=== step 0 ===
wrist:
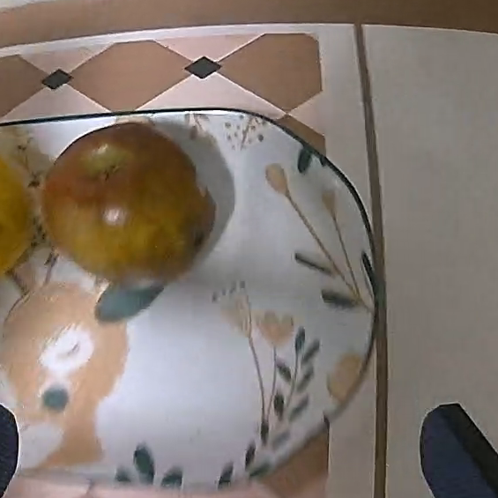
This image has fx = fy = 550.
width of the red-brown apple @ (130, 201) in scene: 2.5 inches
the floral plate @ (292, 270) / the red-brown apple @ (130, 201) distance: 3.0 inches
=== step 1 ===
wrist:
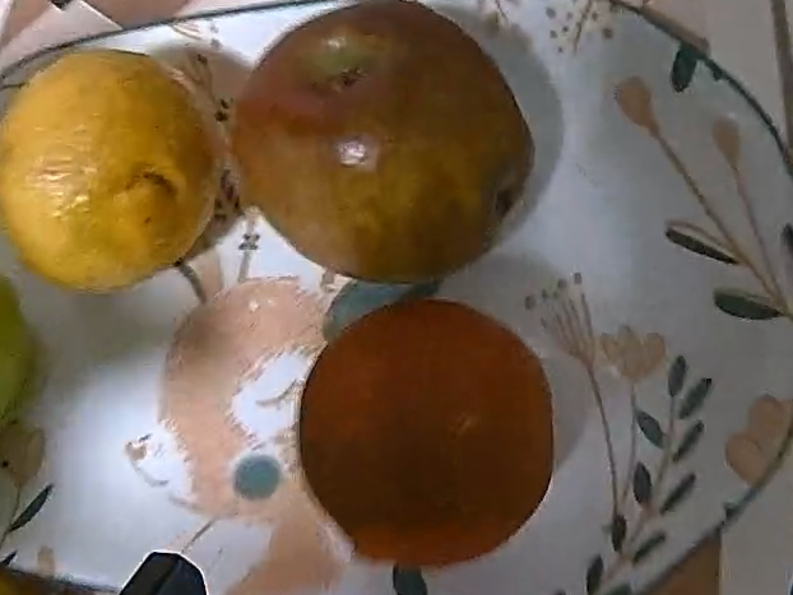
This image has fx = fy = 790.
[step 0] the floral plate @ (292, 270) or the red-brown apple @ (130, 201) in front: the red-brown apple
